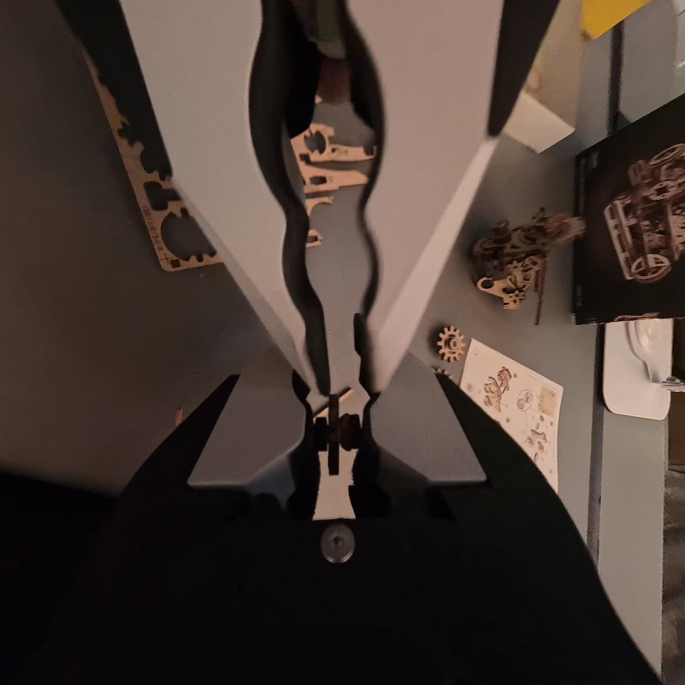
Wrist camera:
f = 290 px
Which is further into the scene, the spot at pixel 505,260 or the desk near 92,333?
the spot at pixel 505,260
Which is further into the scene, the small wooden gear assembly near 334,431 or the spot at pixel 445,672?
the small wooden gear assembly near 334,431
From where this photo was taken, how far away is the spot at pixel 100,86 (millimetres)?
Looks like 141 mm.
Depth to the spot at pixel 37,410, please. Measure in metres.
0.138 m or so.
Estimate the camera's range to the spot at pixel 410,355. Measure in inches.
It's 4.1 in away.
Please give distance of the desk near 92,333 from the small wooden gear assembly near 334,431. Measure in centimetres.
About 14.6 cm.
